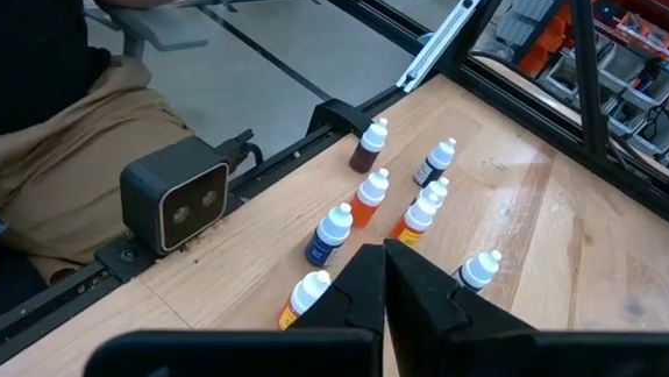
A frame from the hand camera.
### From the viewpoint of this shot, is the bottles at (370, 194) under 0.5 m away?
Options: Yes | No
Yes

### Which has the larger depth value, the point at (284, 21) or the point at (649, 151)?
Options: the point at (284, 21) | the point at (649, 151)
the point at (284, 21)

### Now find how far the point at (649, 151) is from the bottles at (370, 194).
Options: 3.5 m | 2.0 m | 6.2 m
2.0 m

